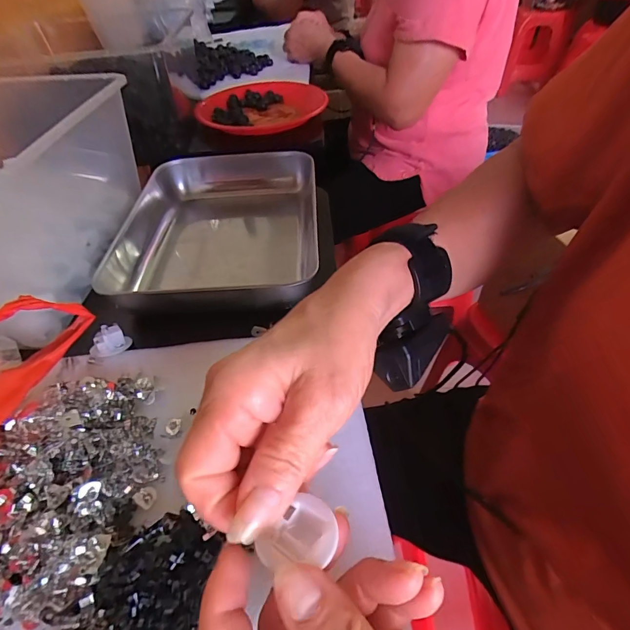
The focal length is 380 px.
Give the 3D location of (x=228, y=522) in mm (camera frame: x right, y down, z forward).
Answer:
(-35, 83, 152)

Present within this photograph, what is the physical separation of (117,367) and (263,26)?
3.944 ft

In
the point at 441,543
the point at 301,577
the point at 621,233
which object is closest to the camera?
the point at 301,577

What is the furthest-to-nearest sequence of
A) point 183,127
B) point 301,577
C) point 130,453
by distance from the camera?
point 183,127 → point 130,453 → point 301,577

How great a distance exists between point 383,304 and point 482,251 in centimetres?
11.4

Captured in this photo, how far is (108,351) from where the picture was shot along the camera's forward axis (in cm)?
32.1

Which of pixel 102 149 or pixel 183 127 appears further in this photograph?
pixel 183 127

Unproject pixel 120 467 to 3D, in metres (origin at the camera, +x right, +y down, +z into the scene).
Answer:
(-0.124, 0.097, 0.243)

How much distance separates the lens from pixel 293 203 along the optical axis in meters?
0.530

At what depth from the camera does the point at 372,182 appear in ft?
3.243

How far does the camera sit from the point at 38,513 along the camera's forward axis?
0.706 ft

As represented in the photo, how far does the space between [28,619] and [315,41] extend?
1044mm

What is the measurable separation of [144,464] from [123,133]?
0.406 m

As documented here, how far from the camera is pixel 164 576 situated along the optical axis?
0.652ft

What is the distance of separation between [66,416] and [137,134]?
48.4 cm

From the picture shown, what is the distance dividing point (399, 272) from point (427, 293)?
0.100ft

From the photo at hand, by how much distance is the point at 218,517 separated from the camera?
0.153m

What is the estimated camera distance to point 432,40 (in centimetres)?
65.7

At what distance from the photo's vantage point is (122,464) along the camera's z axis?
0.244 m

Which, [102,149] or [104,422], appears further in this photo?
[102,149]

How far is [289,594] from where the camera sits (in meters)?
0.131

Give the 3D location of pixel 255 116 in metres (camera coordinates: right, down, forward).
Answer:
(-0.112, -0.373, 0.717)

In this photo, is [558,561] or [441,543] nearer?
[558,561]
